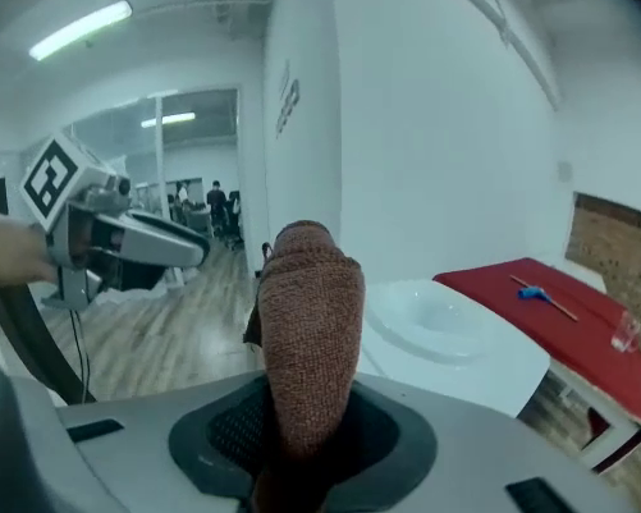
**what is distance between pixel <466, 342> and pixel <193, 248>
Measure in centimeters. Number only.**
31.0

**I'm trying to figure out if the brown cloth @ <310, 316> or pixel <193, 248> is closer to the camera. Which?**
brown cloth @ <310, 316>

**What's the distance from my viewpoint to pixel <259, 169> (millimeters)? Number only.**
2018

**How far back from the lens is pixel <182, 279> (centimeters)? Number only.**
209.9

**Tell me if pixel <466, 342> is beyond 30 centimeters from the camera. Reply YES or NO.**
NO.

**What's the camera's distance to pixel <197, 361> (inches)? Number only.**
41.0

